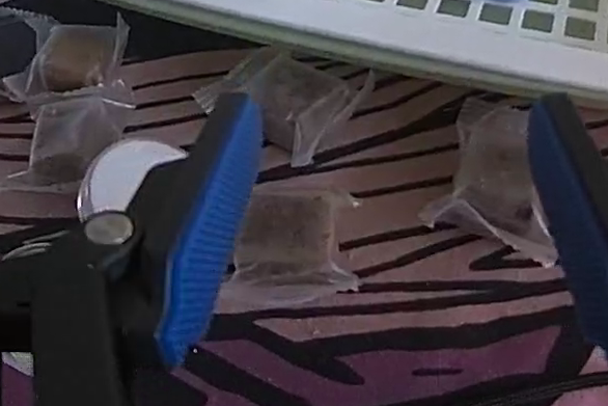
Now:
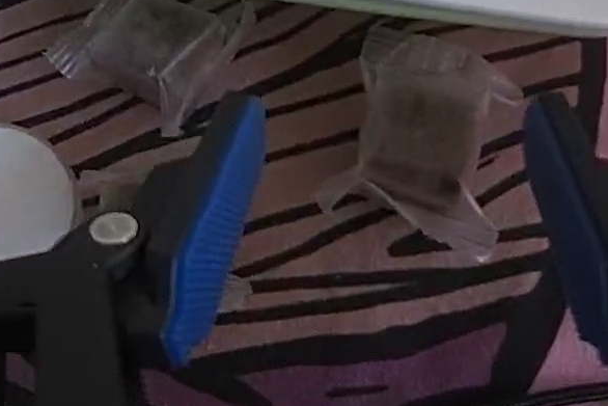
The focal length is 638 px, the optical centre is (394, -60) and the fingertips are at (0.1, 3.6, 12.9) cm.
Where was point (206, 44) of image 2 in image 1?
[333, 100]
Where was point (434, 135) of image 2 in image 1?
[514, 176]
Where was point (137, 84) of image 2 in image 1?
[272, 128]
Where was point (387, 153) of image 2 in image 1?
[477, 186]
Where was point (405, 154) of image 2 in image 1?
[491, 187]
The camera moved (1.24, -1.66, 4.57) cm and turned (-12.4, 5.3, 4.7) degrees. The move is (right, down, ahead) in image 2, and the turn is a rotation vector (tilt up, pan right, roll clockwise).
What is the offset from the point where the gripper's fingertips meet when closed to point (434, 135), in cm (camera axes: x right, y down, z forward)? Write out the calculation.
Match in image 1: (514, 176)
Lens distortion: too large to triangulate
Depth by eye ≈ 13.2 cm
Right of the camera ≈ 0.9 cm
Down from the camera ≈ 4.2 cm
Offset = (right, down, depth) − fingertips = (0.9, 4.2, 13.2) − (0.1, 3.6, 12.9) = (0.8, 0.6, 0.3) cm
Between the fingers? yes
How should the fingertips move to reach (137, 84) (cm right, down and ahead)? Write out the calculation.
Match in image 1: (272, 128)
Lens distortion: too large to triangulate
Depth by eye ≈ 14.9 cm
Right of the camera ≈ -6.5 cm
Down from the camera ≈ 3.6 cm
Offset = (right, down, depth) − fingertips = (-6.5, 3.6, 14.9) − (0.1, 3.6, 12.9) = (-6.6, 0.0, 2.0) cm
Between the fingers? no
